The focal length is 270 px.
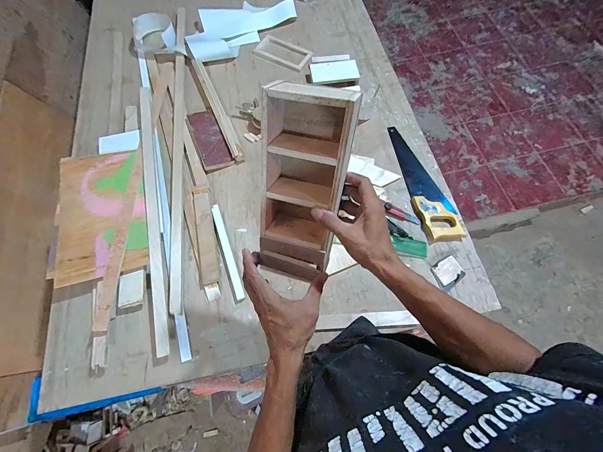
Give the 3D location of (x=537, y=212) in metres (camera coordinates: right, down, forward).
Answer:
(1.267, -0.071, 1.452)

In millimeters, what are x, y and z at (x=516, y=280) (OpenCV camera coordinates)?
(1096, 276, 1379)

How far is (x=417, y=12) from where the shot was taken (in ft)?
7.31

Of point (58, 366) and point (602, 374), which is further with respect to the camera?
point (58, 366)

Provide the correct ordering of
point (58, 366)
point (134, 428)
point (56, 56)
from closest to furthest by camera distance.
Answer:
1. point (58, 366)
2. point (134, 428)
3. point (56, 56)

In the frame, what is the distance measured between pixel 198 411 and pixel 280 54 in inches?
61.67

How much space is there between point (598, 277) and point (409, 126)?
135.2 centimetres

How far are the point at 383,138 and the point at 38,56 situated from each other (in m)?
1.87

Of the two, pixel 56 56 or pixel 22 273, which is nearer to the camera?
pixel 22 273

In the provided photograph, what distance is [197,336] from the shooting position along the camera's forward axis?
0.67 m

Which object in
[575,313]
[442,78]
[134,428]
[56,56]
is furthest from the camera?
[442,78]

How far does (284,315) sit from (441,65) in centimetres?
221.8

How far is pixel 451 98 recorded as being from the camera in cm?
176.1

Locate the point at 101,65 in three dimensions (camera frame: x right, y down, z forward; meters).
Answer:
(-0.742, -0.594, 1.006)

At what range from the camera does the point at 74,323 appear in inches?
26.48

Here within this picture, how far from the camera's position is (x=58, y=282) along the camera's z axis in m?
0.65

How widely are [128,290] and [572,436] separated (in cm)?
79.3

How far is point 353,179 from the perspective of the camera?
39.0cm

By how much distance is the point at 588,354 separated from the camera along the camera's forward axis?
0.29 m

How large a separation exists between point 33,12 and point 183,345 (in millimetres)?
2045

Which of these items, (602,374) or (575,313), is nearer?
(602,374)

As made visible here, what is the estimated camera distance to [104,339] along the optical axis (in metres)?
0.62

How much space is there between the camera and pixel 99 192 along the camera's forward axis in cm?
75.4
